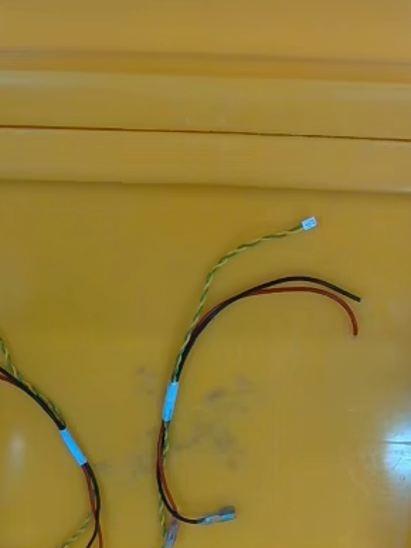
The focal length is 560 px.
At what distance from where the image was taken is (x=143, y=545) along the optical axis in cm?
30.6

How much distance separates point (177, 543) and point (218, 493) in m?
0.043

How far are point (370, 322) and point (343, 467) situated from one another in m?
0.083

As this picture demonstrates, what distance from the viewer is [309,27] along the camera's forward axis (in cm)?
21.5

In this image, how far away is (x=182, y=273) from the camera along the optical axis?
0.814 ft

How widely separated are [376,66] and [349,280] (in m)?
0.087

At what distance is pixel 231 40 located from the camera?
21.5 cm

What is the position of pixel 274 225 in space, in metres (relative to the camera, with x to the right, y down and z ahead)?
(0.029, -0.020, 0.241)

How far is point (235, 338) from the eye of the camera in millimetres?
260

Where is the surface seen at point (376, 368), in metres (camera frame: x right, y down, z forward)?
(0.081, 0.045, 0.267)

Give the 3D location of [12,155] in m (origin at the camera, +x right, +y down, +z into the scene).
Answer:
(-0.057, -0.035, 0.165)

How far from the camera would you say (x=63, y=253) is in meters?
0.244

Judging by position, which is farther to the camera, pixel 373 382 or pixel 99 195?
pixel 373 382

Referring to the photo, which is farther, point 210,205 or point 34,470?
point 34,470

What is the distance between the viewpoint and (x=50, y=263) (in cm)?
24.5

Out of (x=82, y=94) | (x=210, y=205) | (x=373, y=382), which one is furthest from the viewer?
(x=373, y=382)

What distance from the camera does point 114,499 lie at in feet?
0.962

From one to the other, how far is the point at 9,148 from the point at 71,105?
2.3 centimetres

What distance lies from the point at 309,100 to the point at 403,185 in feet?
0.124

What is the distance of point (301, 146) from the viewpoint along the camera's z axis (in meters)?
0.166

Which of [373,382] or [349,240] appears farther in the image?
[373,382]

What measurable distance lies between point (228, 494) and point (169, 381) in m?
0.077

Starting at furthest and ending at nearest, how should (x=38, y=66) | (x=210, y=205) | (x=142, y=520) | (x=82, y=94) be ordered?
(x=142, y=520) → (x=210, y=205) → (x=38, y=66) → (x=82, y=94)
